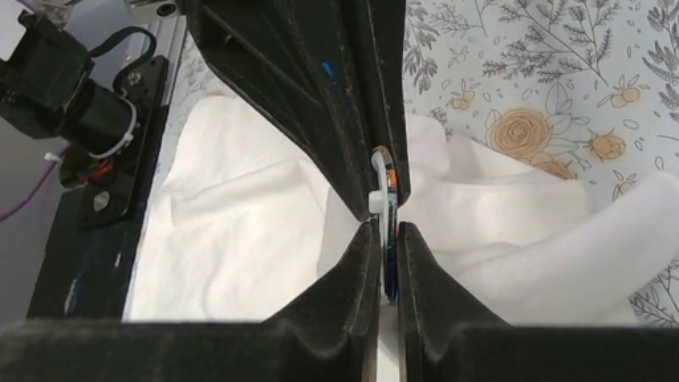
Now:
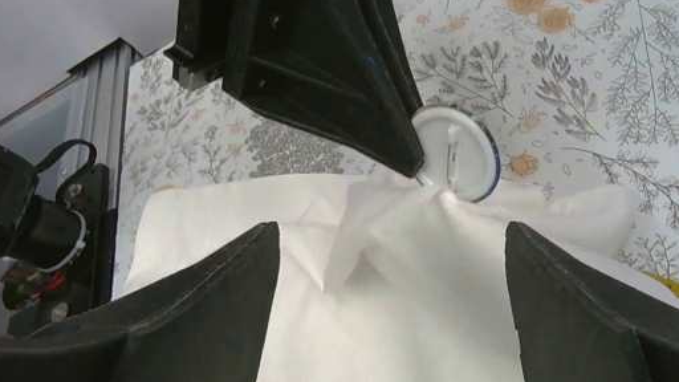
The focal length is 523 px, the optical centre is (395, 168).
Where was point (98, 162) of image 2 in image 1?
[158, 54]
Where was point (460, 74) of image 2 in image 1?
[555, 20]
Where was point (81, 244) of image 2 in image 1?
[129, 137]
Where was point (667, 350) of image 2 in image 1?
on the gripper
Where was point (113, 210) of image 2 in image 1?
[165, 106]
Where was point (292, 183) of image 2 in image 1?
hidden
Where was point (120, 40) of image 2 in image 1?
out of view
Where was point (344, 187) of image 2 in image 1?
hidden
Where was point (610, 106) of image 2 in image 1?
out of view
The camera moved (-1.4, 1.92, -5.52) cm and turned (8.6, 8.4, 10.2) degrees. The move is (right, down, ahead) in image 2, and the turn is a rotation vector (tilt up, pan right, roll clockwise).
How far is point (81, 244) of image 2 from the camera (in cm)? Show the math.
In image 1: (129, 137)
Lens distortion: small
Without the rotation = (129, 137) rotated by (-8.6, -8.4, -10.2) degrees = (27, 276)
Shift in x = 27 - 81 = -54 px
Pixels from centre = 27 - 395 = -368 px
Depth = (focal length · move right - pixels from centre · move ahead) / shift = (523 · (-1.4) - (-368) · (-5.52)) / (-54) = (-732.2 - 2031.36) / (-54) = -2763.56 / (-54) = 51.2 cm
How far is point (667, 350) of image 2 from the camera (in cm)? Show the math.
In image 1: it moves with the camera, so can't triangulate
Estimated depth ≈ 6.2 cm
